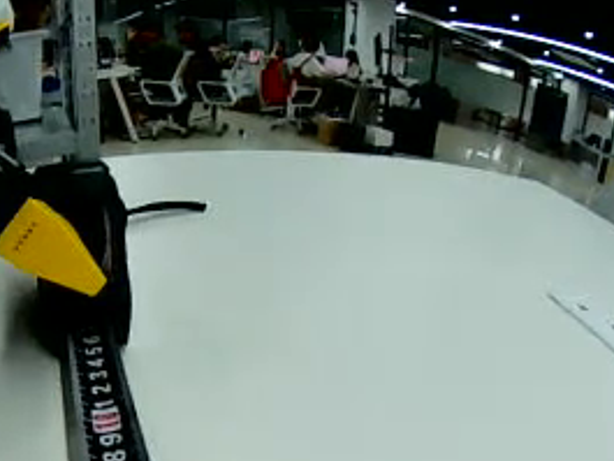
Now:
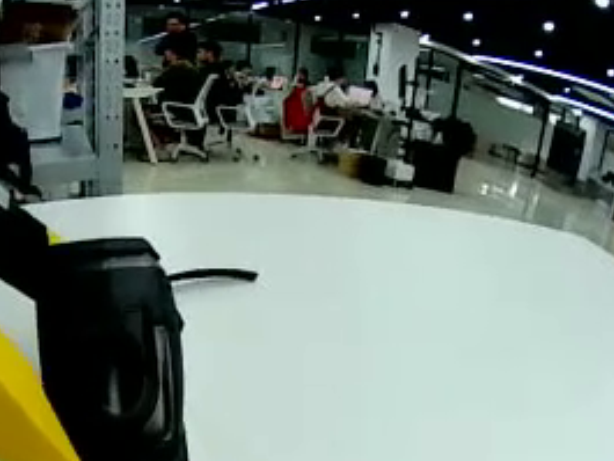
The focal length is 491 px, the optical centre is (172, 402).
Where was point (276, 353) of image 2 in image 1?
[215, 254]
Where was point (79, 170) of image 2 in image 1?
[60, 146]
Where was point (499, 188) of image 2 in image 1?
[482, 153]
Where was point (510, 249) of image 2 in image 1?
[452, 186]
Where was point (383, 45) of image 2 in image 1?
[359, 15]
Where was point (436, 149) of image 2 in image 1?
[415, 114]
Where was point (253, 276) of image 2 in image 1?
[203, 207]
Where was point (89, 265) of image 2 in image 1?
[62, 174]
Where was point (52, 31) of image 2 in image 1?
[27, 18]
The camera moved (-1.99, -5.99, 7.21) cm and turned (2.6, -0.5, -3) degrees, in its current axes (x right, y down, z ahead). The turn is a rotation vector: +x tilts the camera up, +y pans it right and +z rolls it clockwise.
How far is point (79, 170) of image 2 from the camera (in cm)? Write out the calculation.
Match in image 1: (60, 146)
Lens distortion: too large to triangulate
Depth by eye ≈ 91.9 cm
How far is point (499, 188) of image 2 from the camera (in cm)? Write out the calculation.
Match in image 1: (482, 153)
Lens distortion: too large to triangulate
Depth by eye ≈ 398.7 cm
